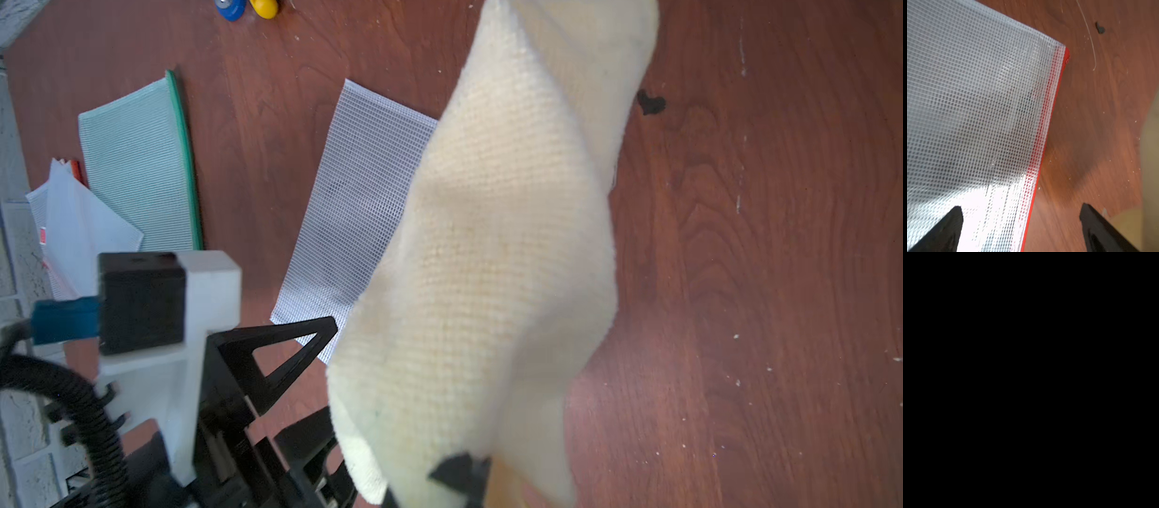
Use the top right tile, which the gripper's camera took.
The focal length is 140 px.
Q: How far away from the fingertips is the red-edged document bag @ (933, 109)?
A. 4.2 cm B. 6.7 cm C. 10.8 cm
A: C
